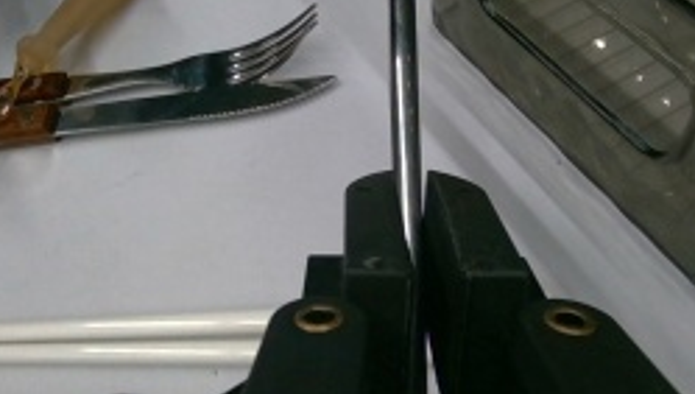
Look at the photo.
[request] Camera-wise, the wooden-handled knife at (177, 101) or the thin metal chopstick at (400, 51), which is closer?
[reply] The thin metal chopstick
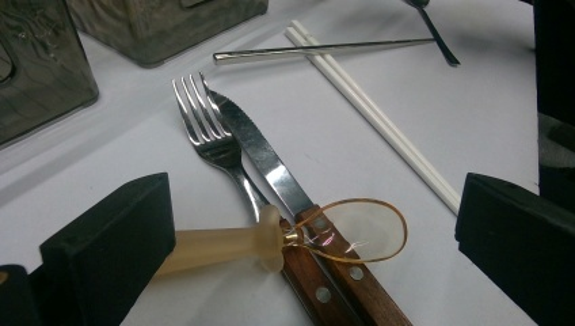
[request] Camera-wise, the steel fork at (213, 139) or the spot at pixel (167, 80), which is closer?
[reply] The steel fork at (213, 139)
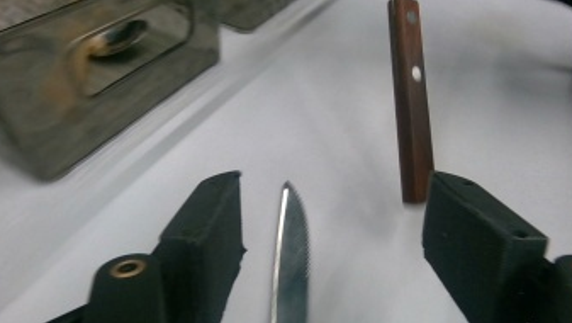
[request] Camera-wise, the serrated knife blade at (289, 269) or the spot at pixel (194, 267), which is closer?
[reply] The spot at pixel (194, 267)
